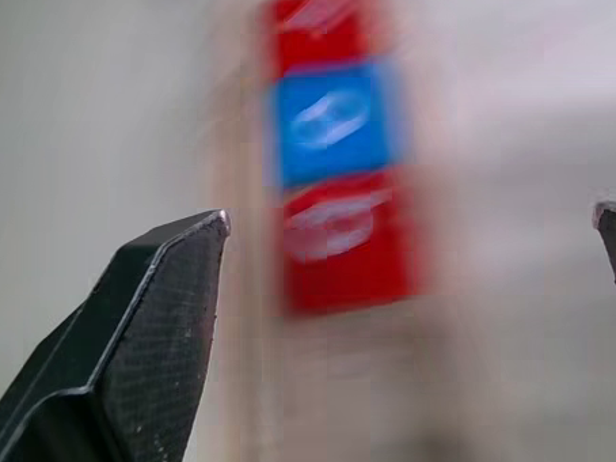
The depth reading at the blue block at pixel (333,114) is 0.145 meters.
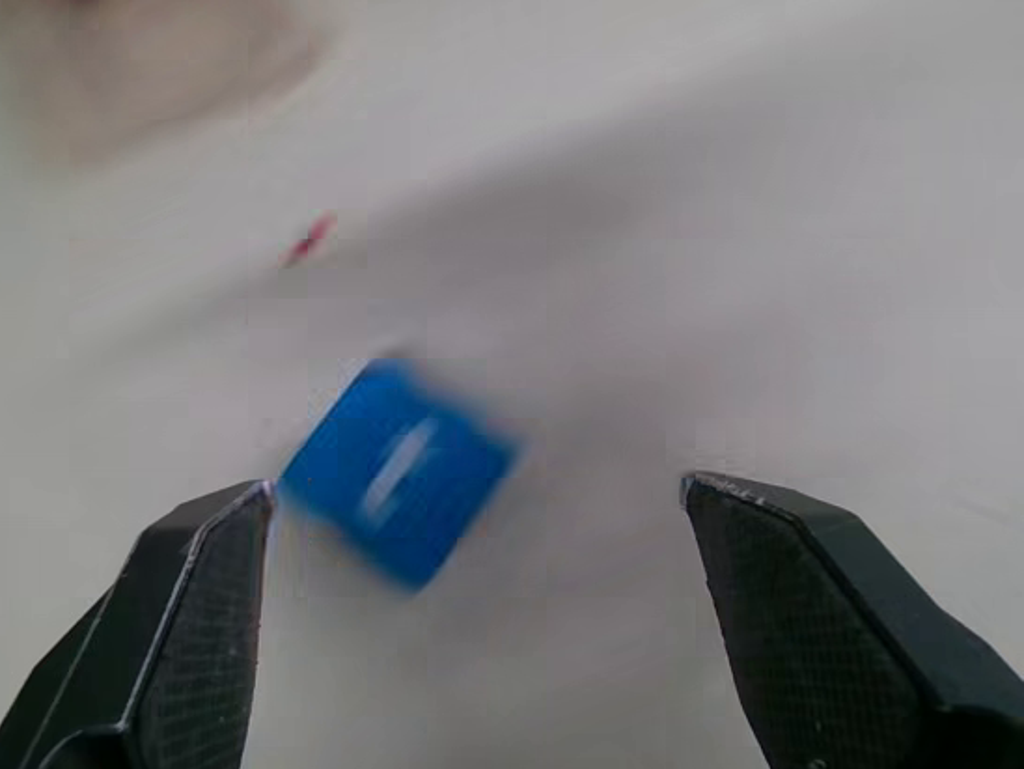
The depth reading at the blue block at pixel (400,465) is 0.127 meters.
